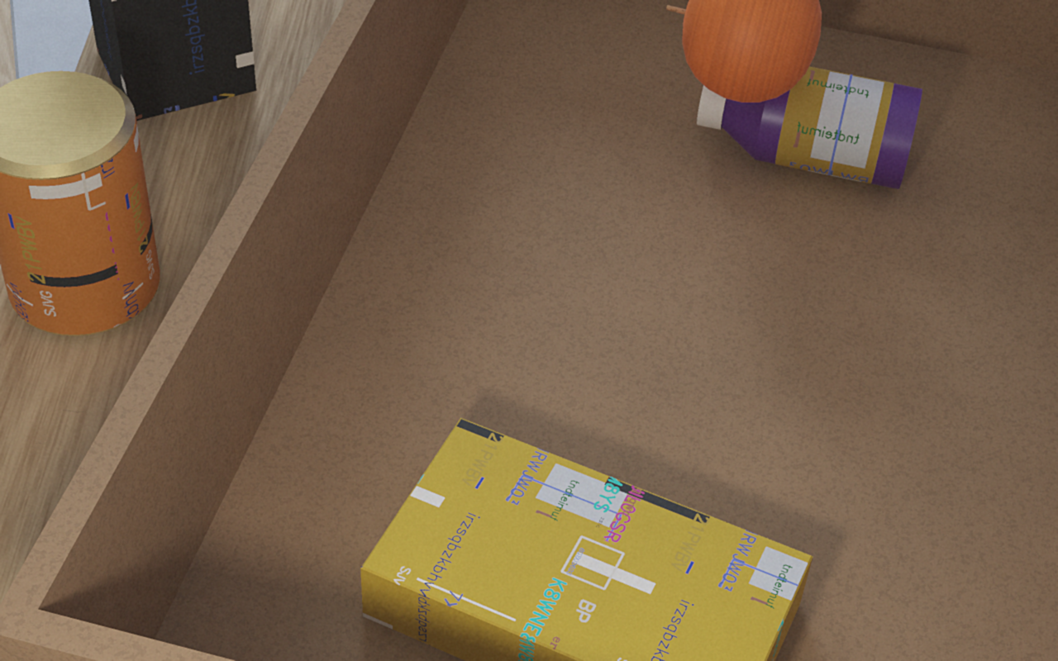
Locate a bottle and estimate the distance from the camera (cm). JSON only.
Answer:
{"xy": [825, 126], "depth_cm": 91.5}

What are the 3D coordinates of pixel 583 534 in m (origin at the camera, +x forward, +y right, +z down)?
(0.737, 0.023, 0.085)

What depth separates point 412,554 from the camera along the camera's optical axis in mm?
727

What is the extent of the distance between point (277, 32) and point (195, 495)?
367 mm

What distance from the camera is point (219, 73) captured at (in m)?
0.96

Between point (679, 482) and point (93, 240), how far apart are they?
29.1cm

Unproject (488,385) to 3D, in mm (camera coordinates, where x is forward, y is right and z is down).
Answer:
(840, -19, 26)

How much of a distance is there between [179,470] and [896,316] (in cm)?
37.0

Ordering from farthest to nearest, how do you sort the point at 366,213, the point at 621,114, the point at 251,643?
the point at 621,114 → the point at 366,213 → the point at 251,643

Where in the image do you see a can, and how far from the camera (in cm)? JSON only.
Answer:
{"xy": [73, 205], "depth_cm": 78.9}

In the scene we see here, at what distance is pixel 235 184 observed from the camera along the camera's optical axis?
3.060 ft

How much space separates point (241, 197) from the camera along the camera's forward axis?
29.58 inches

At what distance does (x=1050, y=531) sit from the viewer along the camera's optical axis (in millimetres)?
794

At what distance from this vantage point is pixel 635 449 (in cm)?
81.7

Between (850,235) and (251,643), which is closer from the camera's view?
(251,643)

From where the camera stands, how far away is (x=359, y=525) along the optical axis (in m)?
0.78

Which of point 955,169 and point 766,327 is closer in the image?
point 766,327

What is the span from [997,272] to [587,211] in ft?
0.70

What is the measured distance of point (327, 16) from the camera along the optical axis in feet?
3.40
